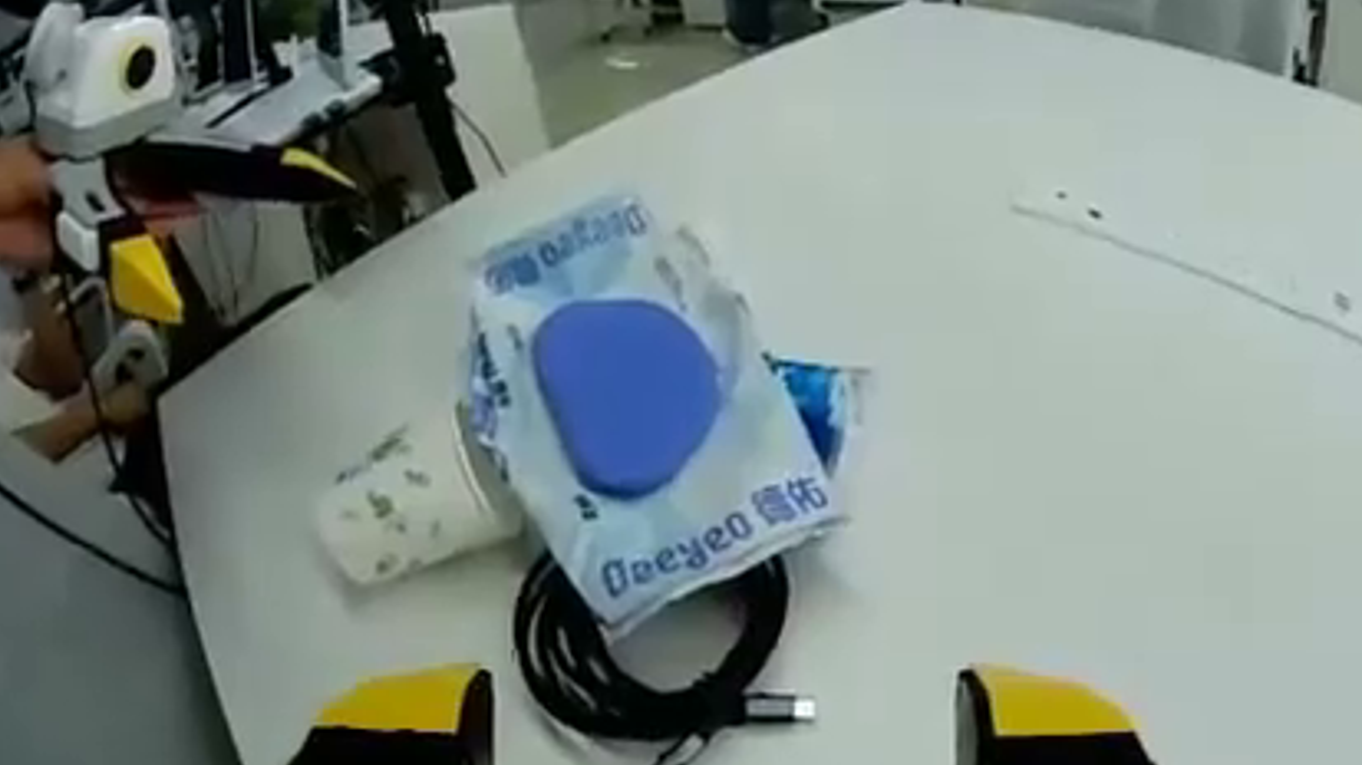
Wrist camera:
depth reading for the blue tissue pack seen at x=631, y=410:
29.3 cm.
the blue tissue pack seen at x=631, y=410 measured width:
12.5 cm.
